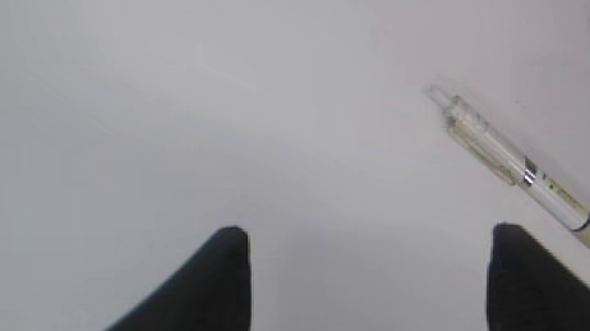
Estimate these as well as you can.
1. To group a napkin with the beige-grip pen at [468, 127], which side of the photo, left or right, should it be placed on?
right
2. If the beige-grip pen at [468, 127] were moved to the opposite side of the gripper, would it then be to the left of the gripper from the camera's view?
yes
